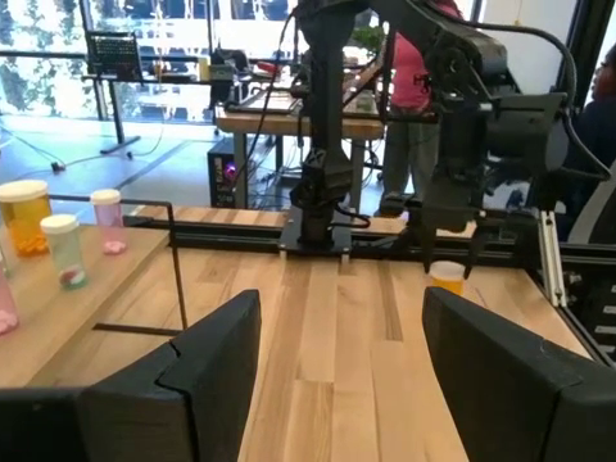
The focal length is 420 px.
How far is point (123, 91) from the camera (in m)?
4.34
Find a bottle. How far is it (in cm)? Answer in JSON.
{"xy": [107, 198], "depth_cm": 39.9}
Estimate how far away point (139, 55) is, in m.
3.93
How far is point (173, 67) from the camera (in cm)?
406.2
